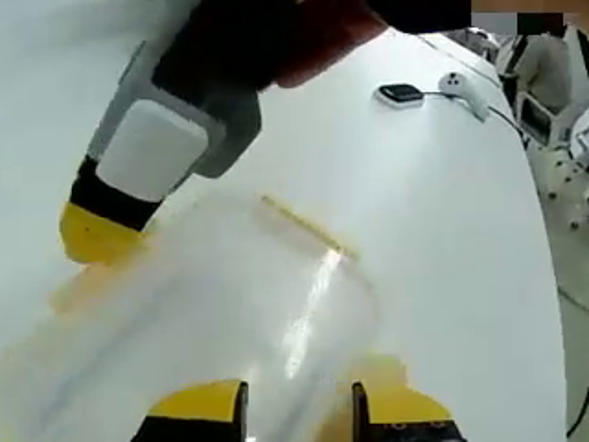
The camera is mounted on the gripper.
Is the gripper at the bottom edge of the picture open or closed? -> The gripper is open, with a gap between its two fingers.
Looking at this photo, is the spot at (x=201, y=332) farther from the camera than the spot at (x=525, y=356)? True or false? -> false
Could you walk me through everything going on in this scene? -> A white tabletop fills most of the view, with a clear, shiny plastic-looking item with yellowish edges lying on it. Black and yellow gripper fingers show at the bottom, and a grey, white and black device with a yellow tip reaches in from the upper left. Farther back there is a small dark object, a white power strip with a cable, and a person sitting off to the right.
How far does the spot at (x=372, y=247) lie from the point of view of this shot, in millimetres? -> 323
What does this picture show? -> It shows a close-up view over a white table with a clear plastic-looking item, yellow-tipped gripper fingers and another yellow-tipped device nearby.
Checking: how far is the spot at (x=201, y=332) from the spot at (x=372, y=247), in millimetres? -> 164
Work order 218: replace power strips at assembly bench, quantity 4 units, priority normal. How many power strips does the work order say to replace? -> 4 units
